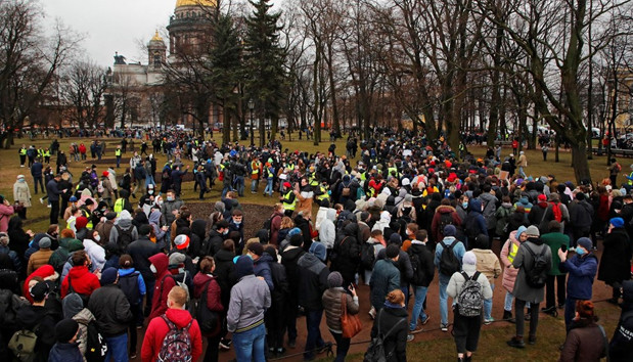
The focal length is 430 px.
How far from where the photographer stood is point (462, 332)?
588cm

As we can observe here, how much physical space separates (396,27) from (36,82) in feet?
115

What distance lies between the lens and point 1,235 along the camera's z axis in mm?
7238

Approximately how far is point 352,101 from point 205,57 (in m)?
16.8

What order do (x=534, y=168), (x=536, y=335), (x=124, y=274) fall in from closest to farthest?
(x=124, y=274)
(x=536, y=335)
(x=534, y=168)

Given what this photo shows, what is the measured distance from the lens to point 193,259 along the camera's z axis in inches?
291

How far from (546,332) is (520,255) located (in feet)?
5.20

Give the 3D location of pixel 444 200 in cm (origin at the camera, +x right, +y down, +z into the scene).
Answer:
(291, 45, 986)

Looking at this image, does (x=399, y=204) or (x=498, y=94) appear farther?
(x=498, y=94)

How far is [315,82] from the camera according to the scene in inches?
1635

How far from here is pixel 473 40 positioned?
74.2 feet

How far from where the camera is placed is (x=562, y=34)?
81.7 ft

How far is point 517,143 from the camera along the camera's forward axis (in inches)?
1173

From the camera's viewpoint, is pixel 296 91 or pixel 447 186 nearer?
pixel 447 186

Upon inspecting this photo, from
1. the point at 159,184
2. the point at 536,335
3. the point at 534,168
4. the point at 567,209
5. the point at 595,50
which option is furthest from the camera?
the point at 534,168

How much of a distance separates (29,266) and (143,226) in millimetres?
1751

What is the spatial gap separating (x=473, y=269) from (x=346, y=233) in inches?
95.4

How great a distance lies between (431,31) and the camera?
2594 centimetres

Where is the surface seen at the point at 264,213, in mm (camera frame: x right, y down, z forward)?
(-1895, 1170, 15750)

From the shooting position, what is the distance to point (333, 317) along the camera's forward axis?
18.0 feet

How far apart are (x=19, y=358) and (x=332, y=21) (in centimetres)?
3370

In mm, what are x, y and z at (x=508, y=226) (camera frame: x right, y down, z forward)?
(4653, 1101, 10492)

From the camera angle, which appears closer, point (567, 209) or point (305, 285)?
point (305, 285)
